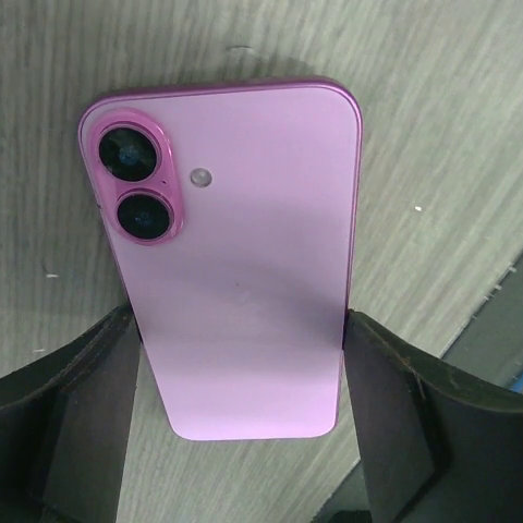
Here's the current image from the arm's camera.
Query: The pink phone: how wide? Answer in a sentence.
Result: For the pink phone, the width is 68 mm.
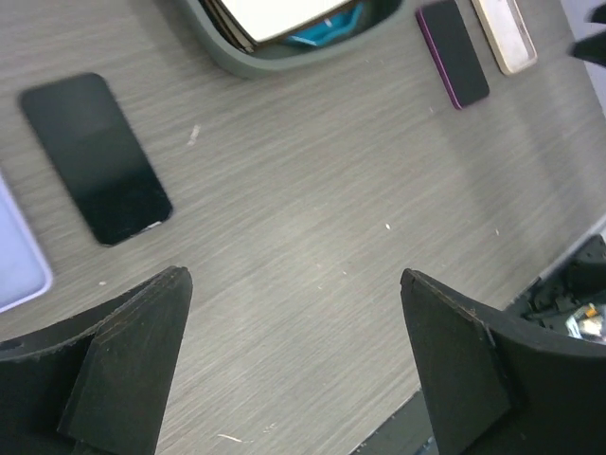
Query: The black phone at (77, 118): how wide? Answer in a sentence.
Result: For the black phone at (77, 118), the width is 70 mm.
